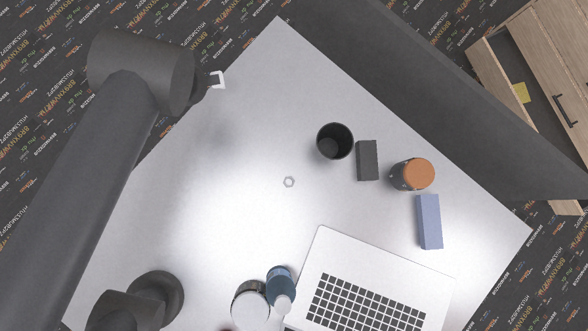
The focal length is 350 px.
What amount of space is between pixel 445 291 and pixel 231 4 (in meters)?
1.408

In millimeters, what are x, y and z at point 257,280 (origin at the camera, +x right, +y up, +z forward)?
(-84, -265, 812)

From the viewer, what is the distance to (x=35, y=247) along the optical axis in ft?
1.031

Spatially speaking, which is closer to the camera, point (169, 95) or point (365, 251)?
point (169, 95)

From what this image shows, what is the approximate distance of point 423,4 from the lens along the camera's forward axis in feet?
5.386

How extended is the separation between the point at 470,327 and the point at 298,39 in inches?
54.22

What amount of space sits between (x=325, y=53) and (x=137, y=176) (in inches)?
26.87

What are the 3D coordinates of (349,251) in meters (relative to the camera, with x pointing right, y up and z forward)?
(0.131, -0.202, 0.834)

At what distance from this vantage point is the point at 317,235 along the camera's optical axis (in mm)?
833

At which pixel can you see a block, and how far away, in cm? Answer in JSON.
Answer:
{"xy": [429, 222], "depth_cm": 84.1}

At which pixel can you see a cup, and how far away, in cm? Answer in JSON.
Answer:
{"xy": [334, 142], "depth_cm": 87.0}

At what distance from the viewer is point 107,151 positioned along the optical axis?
0.375m

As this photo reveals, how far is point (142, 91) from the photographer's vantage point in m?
0.420

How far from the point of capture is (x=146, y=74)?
1.390ft

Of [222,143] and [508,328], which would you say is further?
[508,328]

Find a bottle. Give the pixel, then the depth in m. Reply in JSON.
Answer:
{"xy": [280, 289], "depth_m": 0.649}

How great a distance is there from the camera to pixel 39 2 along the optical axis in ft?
4.961

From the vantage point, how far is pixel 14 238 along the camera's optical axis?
32.0 cm

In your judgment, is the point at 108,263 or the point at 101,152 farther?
the point at 108,263

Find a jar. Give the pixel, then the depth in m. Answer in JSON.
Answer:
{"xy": [412, 175], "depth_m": 0.774}

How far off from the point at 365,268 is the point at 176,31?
1.288 m
